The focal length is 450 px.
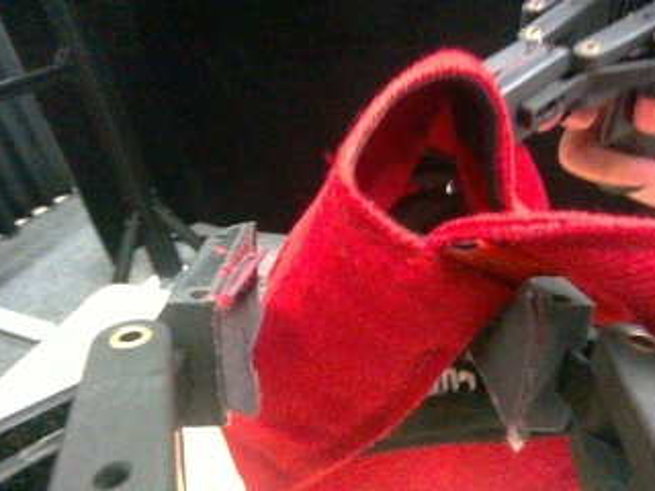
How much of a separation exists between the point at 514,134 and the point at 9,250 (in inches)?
95.25

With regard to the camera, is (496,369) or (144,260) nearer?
(496,369)

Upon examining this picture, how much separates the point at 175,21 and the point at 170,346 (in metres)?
1.420

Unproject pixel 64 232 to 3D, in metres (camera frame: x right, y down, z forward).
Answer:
(-1.273, -0.064, 2.113)

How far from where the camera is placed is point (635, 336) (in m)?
0.071

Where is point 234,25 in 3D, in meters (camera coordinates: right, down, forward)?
(-0.255, -0.602, 1.207)

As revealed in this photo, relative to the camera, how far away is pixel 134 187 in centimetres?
143.7

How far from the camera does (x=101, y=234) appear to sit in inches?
58.81

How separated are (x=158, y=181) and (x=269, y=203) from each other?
1.400 feet

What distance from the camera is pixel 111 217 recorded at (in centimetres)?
149.0

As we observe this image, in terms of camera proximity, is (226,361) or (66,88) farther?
(66,88)

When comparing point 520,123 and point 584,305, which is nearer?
point 584,305

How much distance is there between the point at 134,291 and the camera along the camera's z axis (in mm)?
618

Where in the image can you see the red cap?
[375, 307]

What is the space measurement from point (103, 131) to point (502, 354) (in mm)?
1493

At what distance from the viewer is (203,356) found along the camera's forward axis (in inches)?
3.00

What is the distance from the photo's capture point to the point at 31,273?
5.998 feet

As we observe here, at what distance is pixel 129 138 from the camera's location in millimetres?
1405
